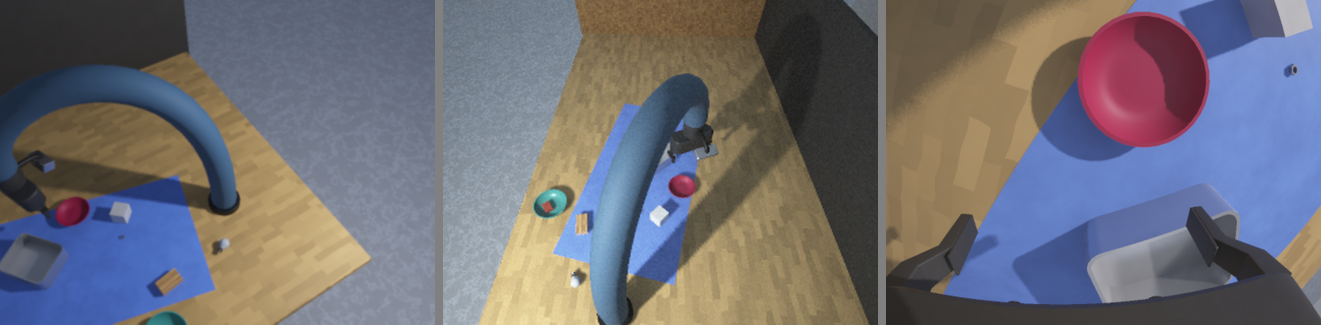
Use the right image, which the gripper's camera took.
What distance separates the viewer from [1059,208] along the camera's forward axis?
209 millimetres

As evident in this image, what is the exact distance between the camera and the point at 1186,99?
174 mm

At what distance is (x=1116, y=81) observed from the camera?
0.557ft

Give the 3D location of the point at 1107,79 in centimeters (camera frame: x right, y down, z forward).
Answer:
(0.3, -5.8, 16.8)

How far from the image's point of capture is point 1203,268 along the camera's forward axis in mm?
245

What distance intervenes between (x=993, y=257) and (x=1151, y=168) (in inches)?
6.95

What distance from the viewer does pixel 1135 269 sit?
24.6cm

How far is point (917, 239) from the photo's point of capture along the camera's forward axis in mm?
207

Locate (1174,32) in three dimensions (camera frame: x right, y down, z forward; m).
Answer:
(0.049, -0.088, 0.149)

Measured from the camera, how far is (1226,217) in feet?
0.66

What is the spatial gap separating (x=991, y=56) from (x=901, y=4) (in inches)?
3.91

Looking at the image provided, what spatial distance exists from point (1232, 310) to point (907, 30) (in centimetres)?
24.4

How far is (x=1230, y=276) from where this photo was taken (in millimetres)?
211

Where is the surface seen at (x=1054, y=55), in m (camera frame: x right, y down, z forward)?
(-0.034, -0.076, 0.161)

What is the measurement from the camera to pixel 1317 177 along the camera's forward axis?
0.24 metres
